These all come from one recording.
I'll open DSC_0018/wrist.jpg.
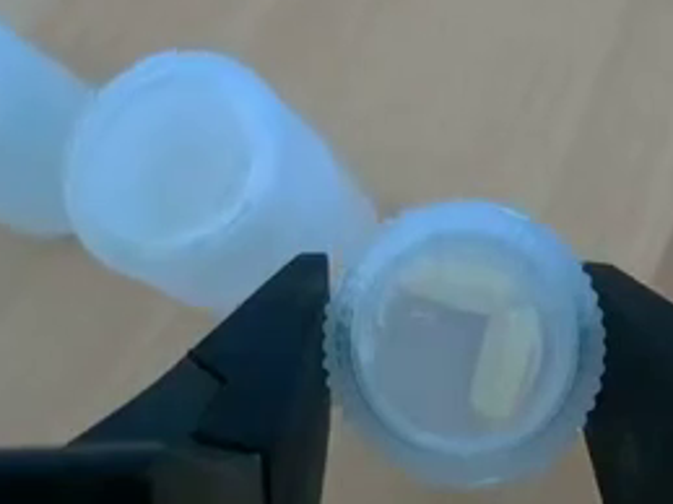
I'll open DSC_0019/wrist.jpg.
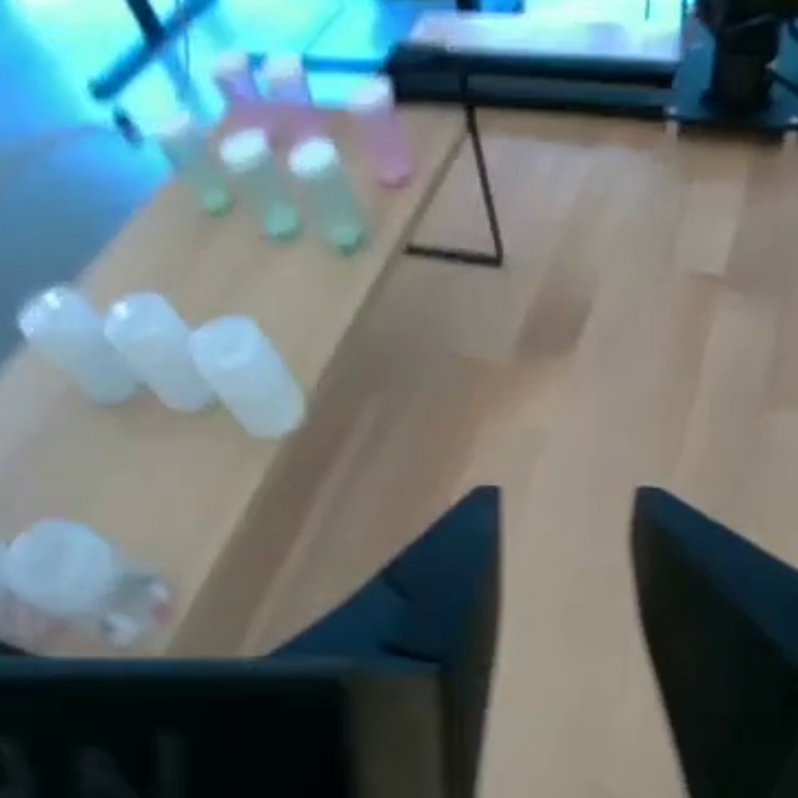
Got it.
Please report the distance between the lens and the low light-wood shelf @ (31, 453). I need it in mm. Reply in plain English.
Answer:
From the lens, the low light-wood shelf @ (31, 453) is about 375mm away.
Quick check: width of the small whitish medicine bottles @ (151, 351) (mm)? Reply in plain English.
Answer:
The real width of the small whitish medicine bottles @ (151, 351) is roughly 32mm.
